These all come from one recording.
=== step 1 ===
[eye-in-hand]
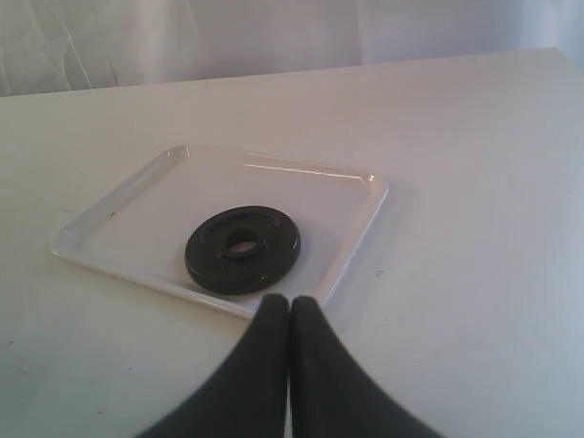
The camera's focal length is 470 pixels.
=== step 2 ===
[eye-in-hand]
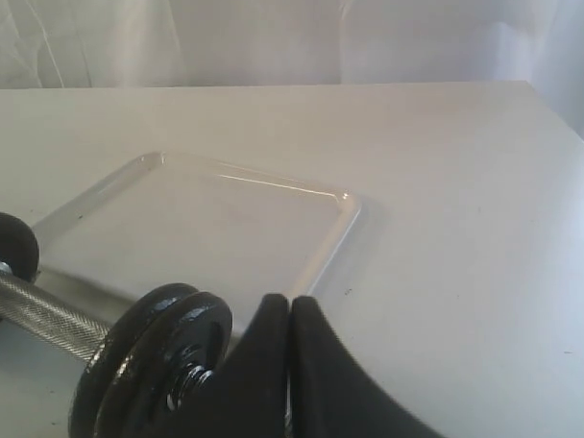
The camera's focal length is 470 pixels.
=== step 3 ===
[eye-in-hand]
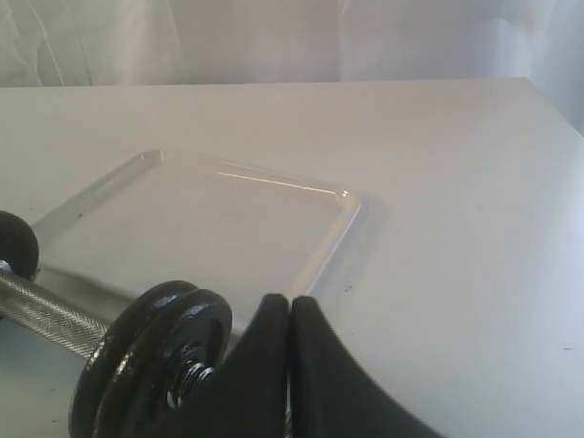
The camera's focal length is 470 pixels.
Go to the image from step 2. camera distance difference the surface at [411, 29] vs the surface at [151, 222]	22.7 cm
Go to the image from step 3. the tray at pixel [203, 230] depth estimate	40.2 cm
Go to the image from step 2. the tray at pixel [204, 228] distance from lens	40.6 cm
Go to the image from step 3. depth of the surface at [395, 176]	45.2 cm
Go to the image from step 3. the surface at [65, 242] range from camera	39.9 cm
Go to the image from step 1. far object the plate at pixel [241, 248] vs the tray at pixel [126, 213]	the tray
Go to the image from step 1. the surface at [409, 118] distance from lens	51.4 cm
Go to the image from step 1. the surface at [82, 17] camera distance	68.2 cm
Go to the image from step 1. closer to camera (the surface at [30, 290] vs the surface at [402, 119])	the surface at [30, 290]
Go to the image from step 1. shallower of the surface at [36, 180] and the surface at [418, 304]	the surface at [418, 304]
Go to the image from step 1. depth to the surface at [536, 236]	34.2 cm
